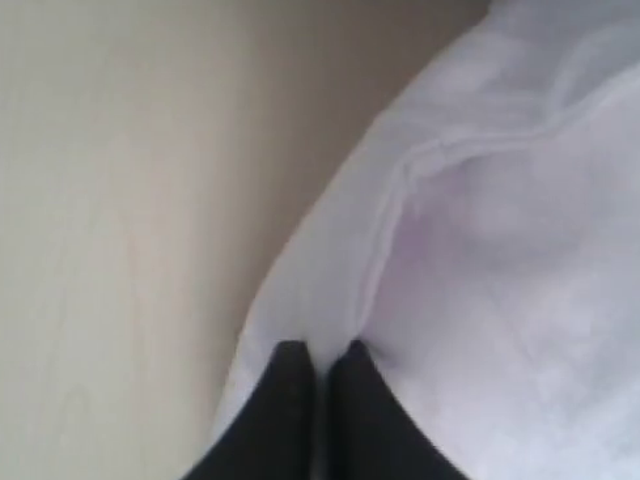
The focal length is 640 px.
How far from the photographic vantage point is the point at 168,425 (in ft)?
0.632

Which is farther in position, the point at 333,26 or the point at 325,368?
the point at 333,26

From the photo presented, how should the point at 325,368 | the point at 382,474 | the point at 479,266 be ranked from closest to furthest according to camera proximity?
the point at 382,474
the point at 325,368
the point at 479,266

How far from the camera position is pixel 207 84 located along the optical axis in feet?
0.707

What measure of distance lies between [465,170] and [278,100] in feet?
0.222

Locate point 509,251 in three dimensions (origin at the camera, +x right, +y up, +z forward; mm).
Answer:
(58, -4, 198)

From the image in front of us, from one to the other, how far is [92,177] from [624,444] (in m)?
0.183

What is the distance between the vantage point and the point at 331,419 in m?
0.100

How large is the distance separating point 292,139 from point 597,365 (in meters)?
0.118

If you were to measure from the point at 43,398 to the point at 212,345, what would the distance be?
51 millimetres

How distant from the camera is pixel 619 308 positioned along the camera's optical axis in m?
0.201

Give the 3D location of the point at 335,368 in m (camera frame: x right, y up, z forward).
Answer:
(0.003, -0.021, 0.105)

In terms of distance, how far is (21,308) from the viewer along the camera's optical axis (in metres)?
0.197

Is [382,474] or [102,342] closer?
[382,474]

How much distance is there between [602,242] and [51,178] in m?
0.175

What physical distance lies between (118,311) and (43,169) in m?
0.053

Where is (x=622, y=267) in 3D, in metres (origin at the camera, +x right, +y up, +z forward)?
(0.093, -0.008, 0.202)

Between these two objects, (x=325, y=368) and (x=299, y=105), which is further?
(x=299, y=105)

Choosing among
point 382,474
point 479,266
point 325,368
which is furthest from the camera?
point 479,266

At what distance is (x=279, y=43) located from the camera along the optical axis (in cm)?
22.1

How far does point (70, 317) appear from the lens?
7.77 inches

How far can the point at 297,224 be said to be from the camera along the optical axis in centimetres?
20.8

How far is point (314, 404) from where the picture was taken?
10.6cm
